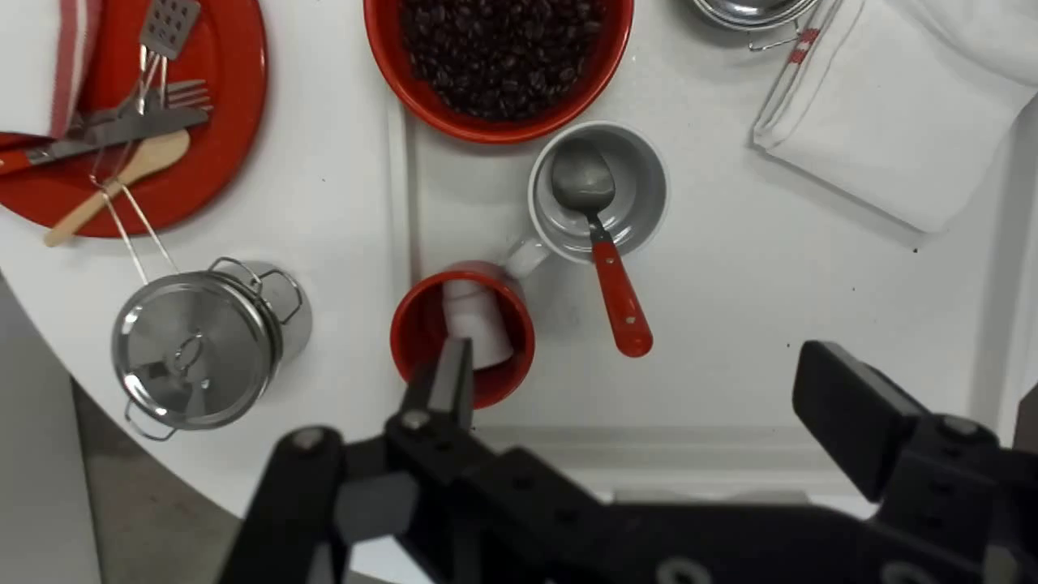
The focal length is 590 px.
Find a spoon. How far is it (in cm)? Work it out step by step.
Position in the image: (164, 148)
Edges: (49, 230), (186, 132)
Size in the image = √((186 - 49)² + (230 - 132)²) = 168 px
Physical size ≈ 12.4 cm
Distance = focal length · physical size / size in the image = 590 · 12.4 / 168 = 43.5 cm
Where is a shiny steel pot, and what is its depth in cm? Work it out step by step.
Position in the image: (214, 323)
Edges: (187, 273), (237, 419)
Size in the image = √((237 - 187)² + (419 - 273)²) = 154 px
Physical size ≈ 9.5 cm
Distance = focal length · physical size / size in the image = 590 · 9.5 / 154 = 36.4 cm
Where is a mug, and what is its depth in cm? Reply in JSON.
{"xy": [632, 217], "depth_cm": 37.9}
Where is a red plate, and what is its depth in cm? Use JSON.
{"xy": [221, 59], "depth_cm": 42.3}
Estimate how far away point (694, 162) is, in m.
0.42
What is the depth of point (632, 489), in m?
0.47
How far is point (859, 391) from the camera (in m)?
0.13
